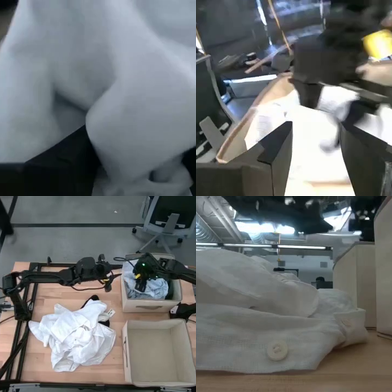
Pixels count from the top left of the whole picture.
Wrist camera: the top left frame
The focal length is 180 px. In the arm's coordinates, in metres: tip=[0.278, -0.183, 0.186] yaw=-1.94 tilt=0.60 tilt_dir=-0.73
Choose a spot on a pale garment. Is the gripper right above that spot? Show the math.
Pale garment: at (131, 152)
Where the gripper would land: (136, 127)
Error right in the picture ≈ -0.012 m
Error up in the picture ≈ -0.012 m
Picture right, in the arm's axes = (cos(yaw), sin(yaw)) = (cos(-1.94), sin(-1.94)) = (-0.361, -0.933)
Picture up, in the arm's axes = (-sin(yaw), cos(yaw)) = (0.933, -0.361)
Move = error right · picture right + error up · picture up = -0.012 · (-0.361, -0.933) + (-0.012) · (0.933, -0.361) = (-0.007, 0.016) m
Goal = tip + move = (0.278, -0.183) + (-0.007, 0.016) = (0.271, -0.167) m
Length of the move = √((-0.007)² + 0.016²) = 0.017 m
Lined up (within 0.02 m)? 0.017 < 0.02, so yes
